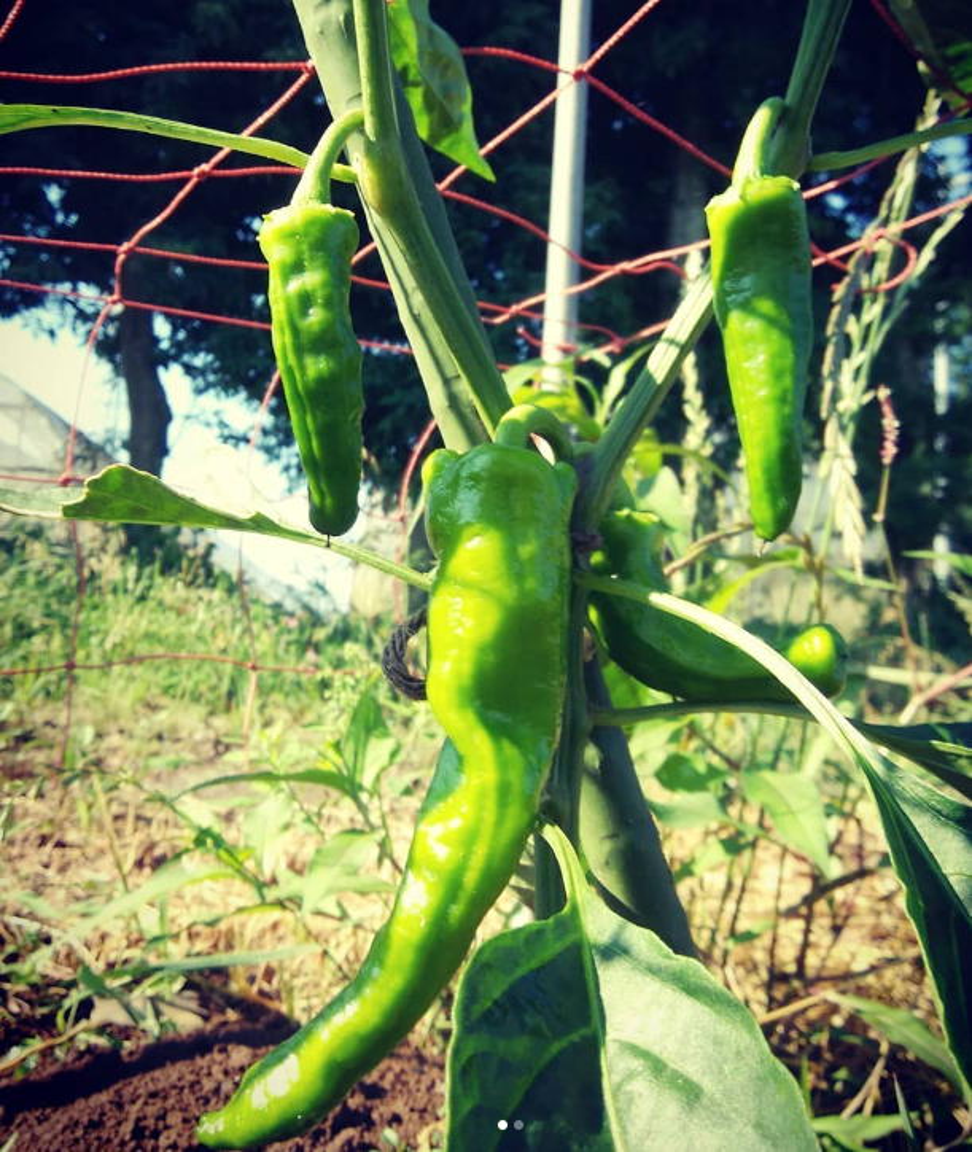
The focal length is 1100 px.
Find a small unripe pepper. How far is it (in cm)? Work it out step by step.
Pixel: (468, 783)
Opposite edges: (287, 1136), (554, 468)
Size in pixels = √((554 - 287)² + (1136 - 468)²) = 719 px
Real size ≈ 12.7 cm
Distance = focal length · real size / size in pixels = 1100 · 12.7 / 719 = 19.4 cm
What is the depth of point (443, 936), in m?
0.186
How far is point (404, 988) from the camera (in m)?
0.185
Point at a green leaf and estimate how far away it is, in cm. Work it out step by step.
Pixel: (610, 1046)
Opposite edges: (457, 998), (804, 1109)
Size in pixels = √((804 - 457)² + (1109 - 998)²) = 364 px
Real size ≈ 5.9 cm
Distance = focal length · real size / size in pixels = 1100 · 5.9 / 364 = 17.8 cm
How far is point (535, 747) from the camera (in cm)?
19.5
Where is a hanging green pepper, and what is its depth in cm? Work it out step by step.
Pixel: (765, 319)
Opposite edges: (756, 112), (775, 538)
Size in pixels = √((775 - 756)² + (538 - 112)²) = 426 px
Real size ≈ 7.8 cm
Distance = focal length · real size / size in pixels = 1100 · 7.8 / 426 = 20.1 cm
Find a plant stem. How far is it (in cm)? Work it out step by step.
Pixel: (645, 401)
Opposite edges: (578, 529), (708, 271)
Size in pixels = √((708 - 578)² + (529 - 271)²) = 289 px
Real size ≈ 5.7 cm
Distance = focal length · real size / size in pixels = 1100 · 5.7 / 289 = 21.7 cm
